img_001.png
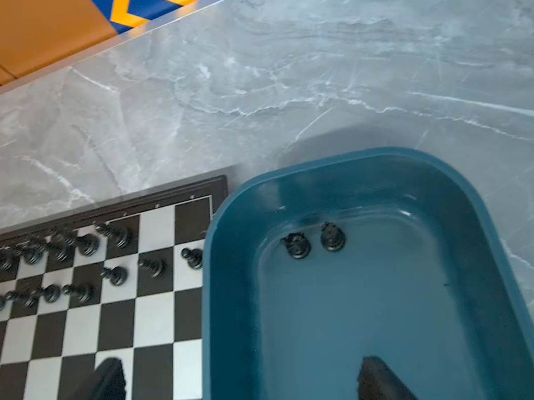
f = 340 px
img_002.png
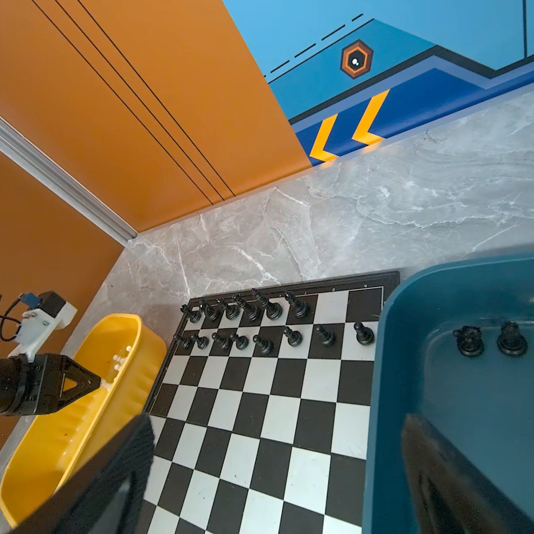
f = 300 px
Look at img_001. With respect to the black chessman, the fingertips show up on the right side of the frame.
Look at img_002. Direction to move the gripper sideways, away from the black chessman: left.
